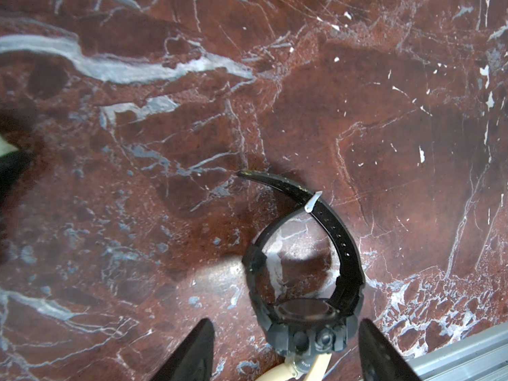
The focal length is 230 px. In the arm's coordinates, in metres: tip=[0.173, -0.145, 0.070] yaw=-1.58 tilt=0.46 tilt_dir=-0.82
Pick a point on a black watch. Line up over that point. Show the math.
Black watch: pixel (304, 328)
Where the gripper would land: (257, 269)
Gap right in the image ≈ 0.015 m
Gap up in the image ≈ -0.014 m
Image right, in the arm's axes = (cos(yaw), sin(yaw)) = (cos(-1.58), sin(-1.58)) = (-0.009, -1.000)
Image up, in the arm's axes = (-sin(yaw), cos(yaw)) = (1.000, -0.009)
Move = gap right * image right + gap up * image up = 0.015 * (-0.009, -1.000) + (-0.014) * (1.000, -0.009) = (-0.014, -0.015) m
Goal = tip + move = (0.173, -0.145) + (-0.014, -0.015) = (0.159, -0.160) m
Length of the move = sqrt((-0.014)^2 + (-0.015)^2) = 0.021 m
Lined up to begin with (within 0.02 m)? 0.021 >= 0.02, so no
